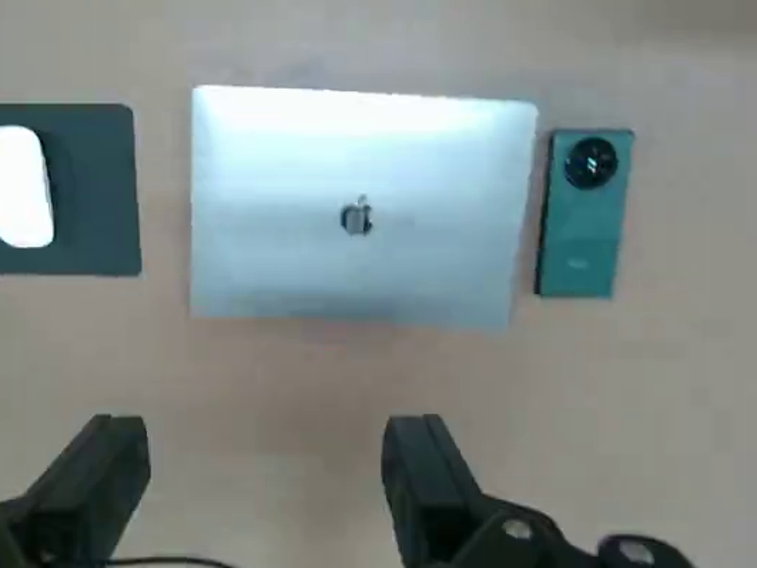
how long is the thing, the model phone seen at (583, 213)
The estimated length of the model phone seen at (583, 213) is 155 mm.
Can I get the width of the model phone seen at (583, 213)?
The breadth of the model phone seen at (583, 213) is about 75 mm.
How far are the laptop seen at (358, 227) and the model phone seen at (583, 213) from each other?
The Euclidean distance from the laptop seen at (358, 227) to the model phone seen at (583, 213) measures 206 mm.
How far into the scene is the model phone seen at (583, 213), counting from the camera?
The camera is separated from the model phone seen at (583, 213) by 502 mm.
